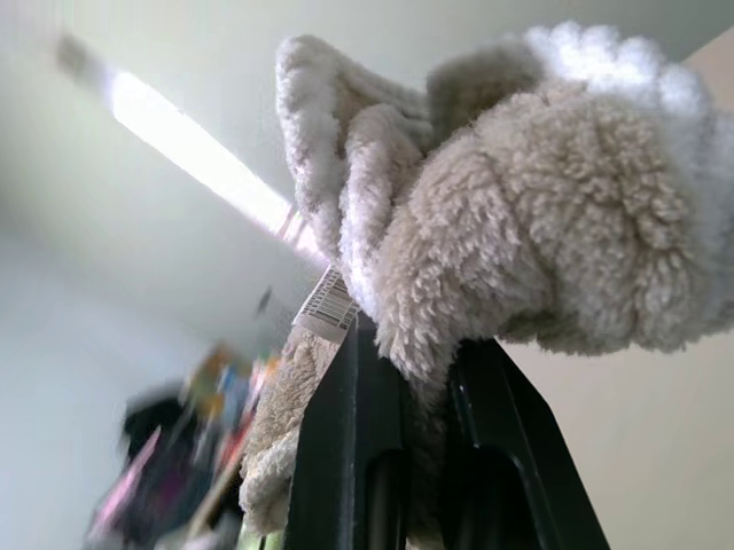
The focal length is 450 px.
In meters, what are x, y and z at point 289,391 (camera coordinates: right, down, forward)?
(-0.018, 0.028, 0.109)

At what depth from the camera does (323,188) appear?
3.47 inches

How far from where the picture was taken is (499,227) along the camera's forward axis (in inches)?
2.42

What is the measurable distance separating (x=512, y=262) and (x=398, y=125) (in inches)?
1.90

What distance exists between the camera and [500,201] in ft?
0.203

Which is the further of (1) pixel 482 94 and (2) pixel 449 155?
(1) pixel 482 94

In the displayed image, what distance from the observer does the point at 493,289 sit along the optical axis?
6.3cm

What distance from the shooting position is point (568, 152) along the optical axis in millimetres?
63

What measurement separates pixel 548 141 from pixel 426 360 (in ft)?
0.115

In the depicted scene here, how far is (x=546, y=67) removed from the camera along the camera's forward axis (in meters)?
0.088

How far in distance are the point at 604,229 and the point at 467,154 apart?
22 millimetres

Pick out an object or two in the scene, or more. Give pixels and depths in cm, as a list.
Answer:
- fluffy towel [539,219]: 6.1 cm
- small barcode label [322,303]: 10.2 cm

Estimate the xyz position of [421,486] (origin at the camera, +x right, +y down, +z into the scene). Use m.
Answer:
(0.008, 0.031, 0.065)

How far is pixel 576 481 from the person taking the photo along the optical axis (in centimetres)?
5.8

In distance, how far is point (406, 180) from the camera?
3.15 inches

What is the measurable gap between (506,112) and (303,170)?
39 millimetres

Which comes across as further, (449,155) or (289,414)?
(289,414)
